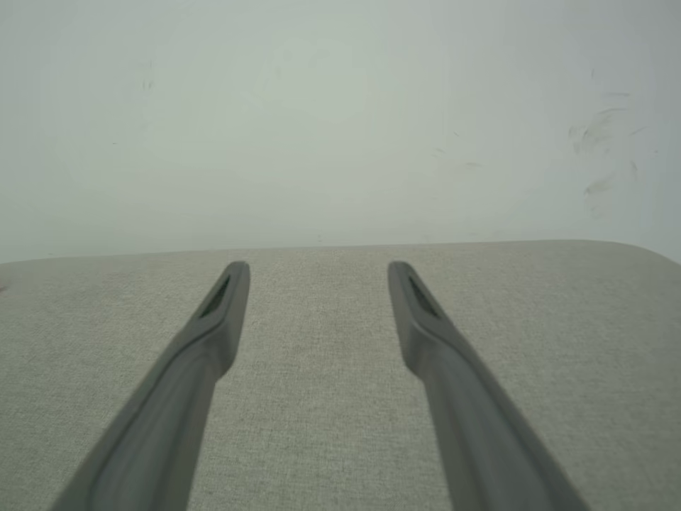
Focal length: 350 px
lens-to-point [279, 403] distance (inches): 9.8
lens-to-point [50, 102] distance (inches): 23.6
lens-to-point [290, 139] distance (inches): 23.5
lens-to-point [224, 315] distance (inches): 3.3
lens-to-point [658, 451] distance (inches): 8.2
lens-to-point [291, 329] distance (inches): 12.6
point [141, 150] depth estimate (inches): 24.7
